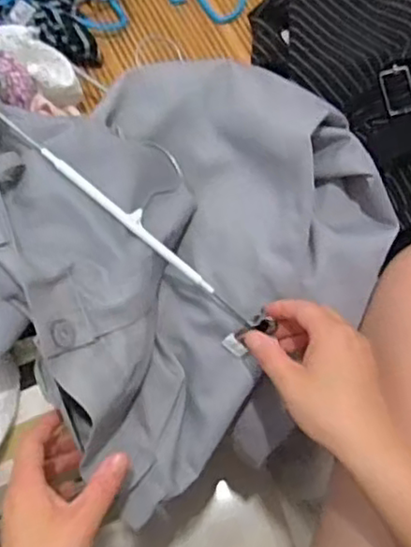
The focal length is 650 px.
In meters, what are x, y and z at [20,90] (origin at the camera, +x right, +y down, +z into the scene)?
(-0.158, -0.155, 0.561)

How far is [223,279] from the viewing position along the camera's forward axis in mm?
535

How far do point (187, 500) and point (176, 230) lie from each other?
52.2 centimetres

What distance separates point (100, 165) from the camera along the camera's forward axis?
0.49m

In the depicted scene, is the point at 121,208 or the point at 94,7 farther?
the point at 94,7

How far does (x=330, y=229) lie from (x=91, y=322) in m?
0.20

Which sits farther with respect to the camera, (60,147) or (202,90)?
(202,90)

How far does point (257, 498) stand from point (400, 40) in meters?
0.63

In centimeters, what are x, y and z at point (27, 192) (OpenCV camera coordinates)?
(-13.0, -5.9, 47.7)

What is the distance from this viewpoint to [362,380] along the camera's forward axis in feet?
1.42

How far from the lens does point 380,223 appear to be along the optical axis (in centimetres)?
52.6

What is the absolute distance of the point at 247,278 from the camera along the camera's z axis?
52.6 cm

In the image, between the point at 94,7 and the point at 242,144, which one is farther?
the point at 94,7

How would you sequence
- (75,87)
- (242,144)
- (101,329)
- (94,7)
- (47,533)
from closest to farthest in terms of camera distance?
(47,533) < (101,329) < (242,144) < (75,87) < (94,7)

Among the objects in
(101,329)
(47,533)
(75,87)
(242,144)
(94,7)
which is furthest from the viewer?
(94,7)

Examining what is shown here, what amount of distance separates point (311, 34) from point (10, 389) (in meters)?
0.41

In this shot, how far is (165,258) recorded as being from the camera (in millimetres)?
503

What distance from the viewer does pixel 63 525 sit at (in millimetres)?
423

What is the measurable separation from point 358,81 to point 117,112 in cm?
20.8

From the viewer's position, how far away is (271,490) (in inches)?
35.76

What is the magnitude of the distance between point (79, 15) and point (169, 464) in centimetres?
45.9

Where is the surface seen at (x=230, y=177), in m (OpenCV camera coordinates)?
(0.021, -0.080, 0.545)

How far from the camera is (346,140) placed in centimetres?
50.9
